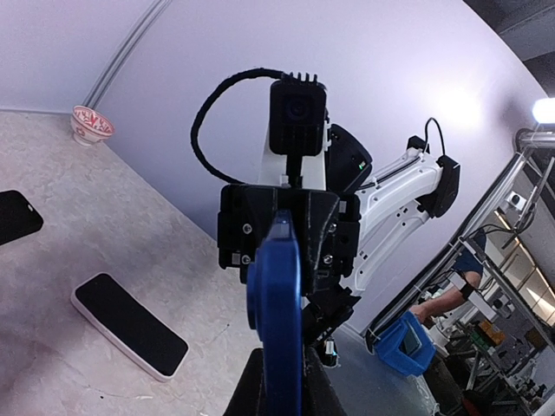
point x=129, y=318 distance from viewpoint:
31.6 cm
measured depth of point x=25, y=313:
22.0 cm
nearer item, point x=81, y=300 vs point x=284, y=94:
point x=284, y=94
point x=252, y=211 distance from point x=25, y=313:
25.9 cm
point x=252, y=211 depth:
19.7 cm
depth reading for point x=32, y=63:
44.2 cm
